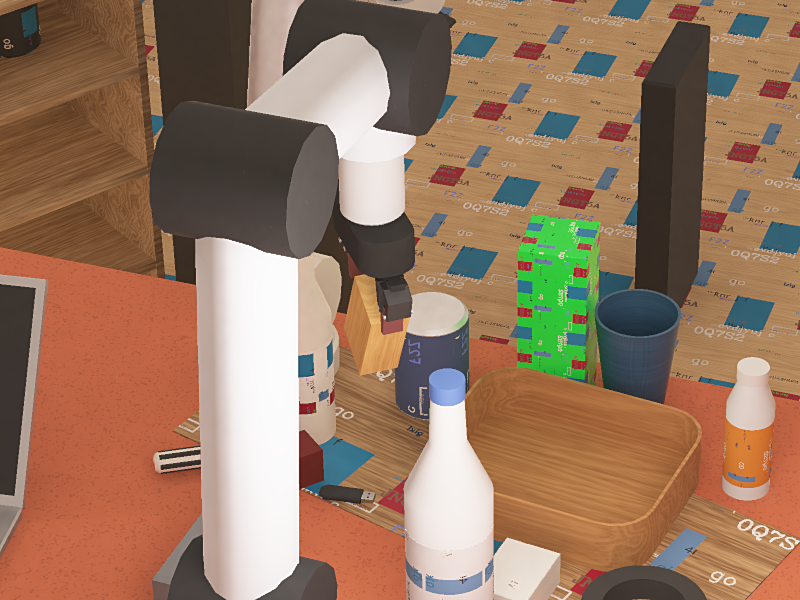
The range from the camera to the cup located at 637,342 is 2.6 metres.
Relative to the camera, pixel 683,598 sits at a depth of 2.4 metres.
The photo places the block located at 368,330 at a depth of 2.3 metres.
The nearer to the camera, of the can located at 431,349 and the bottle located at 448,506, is the bottle.
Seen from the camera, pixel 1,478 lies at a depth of 2.5 metres.
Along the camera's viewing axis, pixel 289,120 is 1.9 metres out.
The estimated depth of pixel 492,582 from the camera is 2.3 metres.
